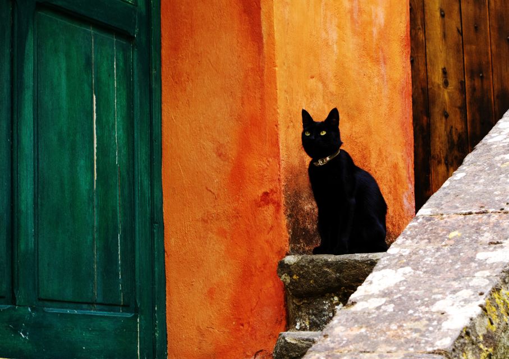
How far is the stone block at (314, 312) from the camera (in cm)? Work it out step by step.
Endpoints: (286, 308), (342, 304)
True size ≈ 21.7 cm
Apparent size = sqrt((342 - 286)^2 + (308 - 304)^2) = 56 px
Focal length ≈ 730 px
Distance from the camera = focal length * true size / apparent size = 730 * 21.7 / 56 = 282.9 cm
